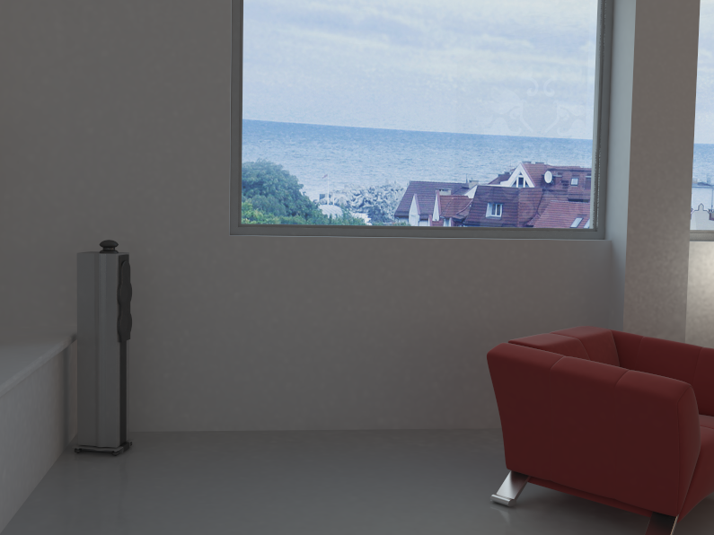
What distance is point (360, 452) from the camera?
178 inches

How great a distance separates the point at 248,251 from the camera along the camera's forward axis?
4.81 metres

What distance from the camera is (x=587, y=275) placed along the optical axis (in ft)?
16.7

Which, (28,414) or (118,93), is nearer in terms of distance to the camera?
(28,414)

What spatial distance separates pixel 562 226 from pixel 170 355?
261cm

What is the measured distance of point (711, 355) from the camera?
4118 mm

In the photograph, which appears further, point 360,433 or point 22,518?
point 360,433

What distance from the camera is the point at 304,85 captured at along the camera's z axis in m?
4.90

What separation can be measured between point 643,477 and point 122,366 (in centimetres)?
270

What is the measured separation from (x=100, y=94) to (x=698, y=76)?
3.77 meters

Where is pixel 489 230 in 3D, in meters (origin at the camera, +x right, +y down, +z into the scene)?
(0.84, -0.24, 5.11)

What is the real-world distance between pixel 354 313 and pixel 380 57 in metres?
1.60

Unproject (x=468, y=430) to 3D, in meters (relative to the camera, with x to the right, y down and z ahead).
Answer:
(0.69, 1.02, 5.04)

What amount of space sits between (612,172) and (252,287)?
237 centimetres

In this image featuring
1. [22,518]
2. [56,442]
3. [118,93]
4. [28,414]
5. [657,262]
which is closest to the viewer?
[22,518]

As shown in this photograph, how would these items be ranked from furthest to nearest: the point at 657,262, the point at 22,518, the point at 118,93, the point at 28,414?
1. the point at 657,262
2. the point at 118,93
3. the point at 28,414
4. the point at 22,518

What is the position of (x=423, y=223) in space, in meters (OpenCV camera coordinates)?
(0.42, -0.28, 5.07)

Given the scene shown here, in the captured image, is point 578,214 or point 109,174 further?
point 578,214

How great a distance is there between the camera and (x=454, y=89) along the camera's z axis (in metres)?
5.03

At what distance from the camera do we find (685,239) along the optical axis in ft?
16.3

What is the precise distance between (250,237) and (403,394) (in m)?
1.37

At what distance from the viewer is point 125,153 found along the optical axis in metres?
4.67

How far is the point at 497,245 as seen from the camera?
501 centimetres
